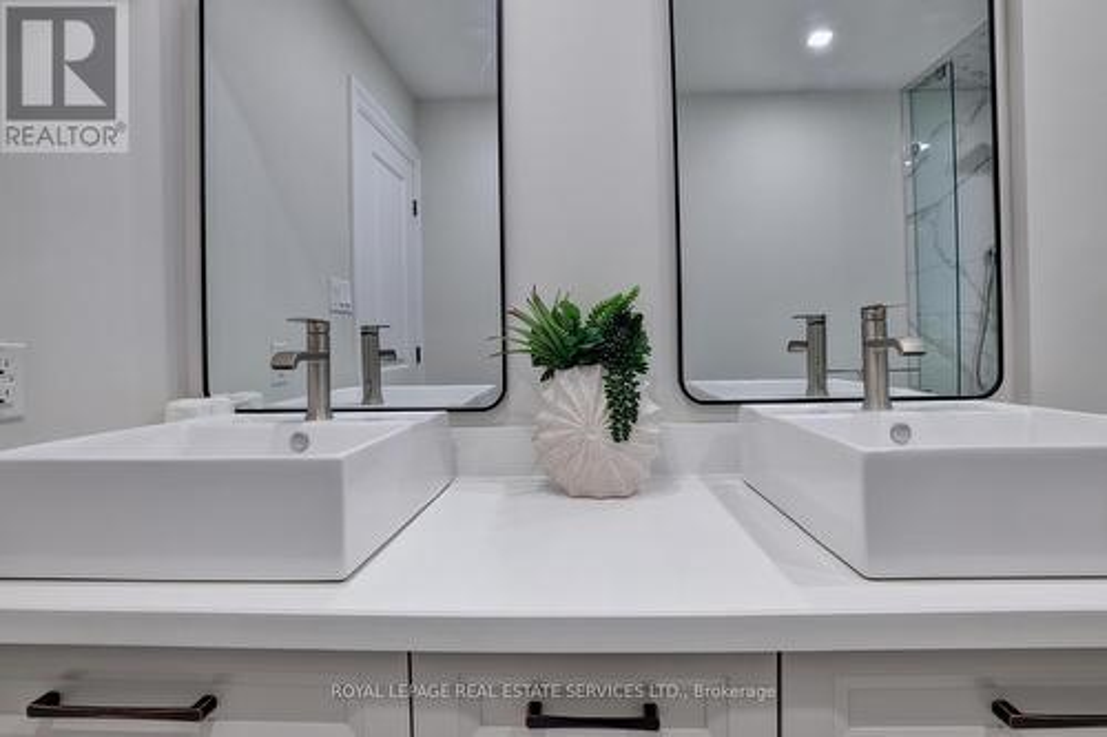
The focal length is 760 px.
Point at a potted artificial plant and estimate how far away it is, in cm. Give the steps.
Pixel: (590, 392)
Endpoints: (567, 297), (612, 496)
Apparent span = √((612 − 567)² + (496 − 297)²) = 204 px
True span ≈ 29.8 cm
Distance = focal length × true span ÷ apparent span = 760 × 29.8 ÷ 204 = 111.0 cm
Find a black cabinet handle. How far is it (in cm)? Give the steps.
Pixel: (118, 711)
Endpoints: (27, 709), (211, 711)
Apparent span = √((211 − 27)² + (711 − 709)²) = 184 px
True span ≈ 17.9 cm
Distance = focal length × true span ÷ apparent span = 760 × 17.9 ÷ 184 = 73.9 cm
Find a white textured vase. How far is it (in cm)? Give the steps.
Pixel: (592, 439)
Endpoints: (545, 383), (636, 490)
Apparent span = √((636 − 545)² + (490 − 383)²) = 140 px
True span ≈ 20.3 cm
Distance = focal length × true span ÷ apparent span = 760 × 20.3 ÷ 140 = 110.2 cm
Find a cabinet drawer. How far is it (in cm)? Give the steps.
Pixel: (594, 696)
Endpoints: (417, 696), (776, 700)
Apparent span = √((776 − 417)² + (700 − 696)²) = 359 px
True span ≈ 34.5 cm
Distance = focal length × true span ÷ apparent span = 760 × 34.5 ÷ 359 = 73.0 cm
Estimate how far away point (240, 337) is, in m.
1.287
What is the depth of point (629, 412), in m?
1.098
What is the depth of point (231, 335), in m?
1.285
